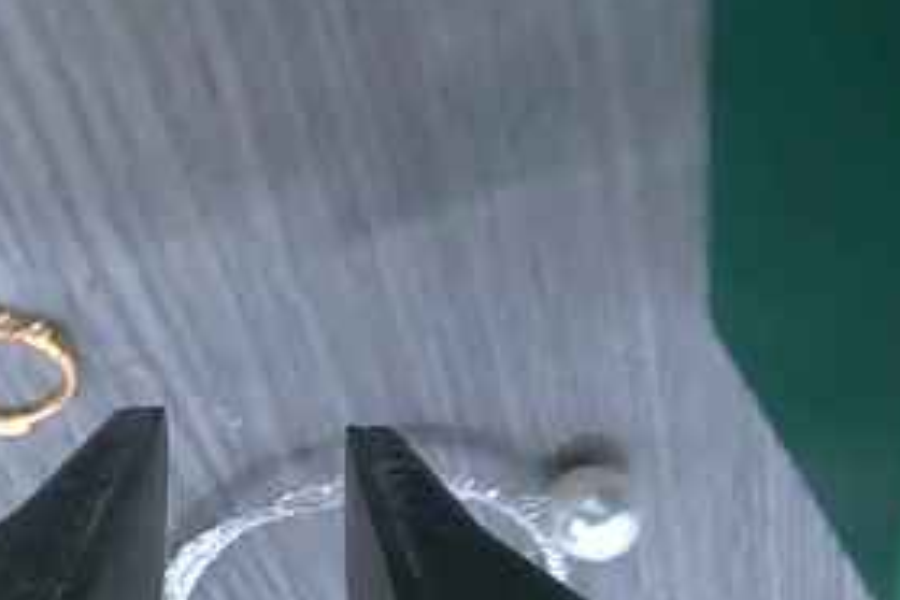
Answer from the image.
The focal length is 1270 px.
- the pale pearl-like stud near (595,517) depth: 20 cm.
